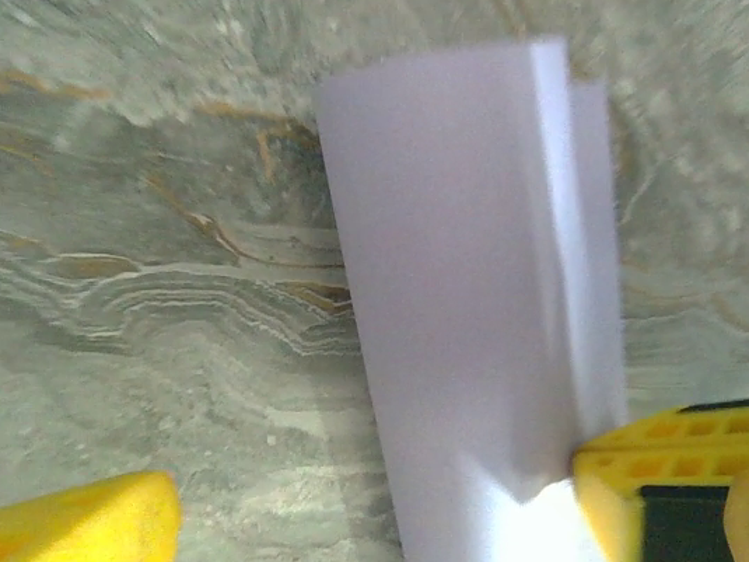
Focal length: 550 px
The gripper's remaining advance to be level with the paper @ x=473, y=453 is 0.053 m.
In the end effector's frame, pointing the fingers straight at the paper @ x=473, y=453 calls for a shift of 0.007 m to the right and 0.036 m down.
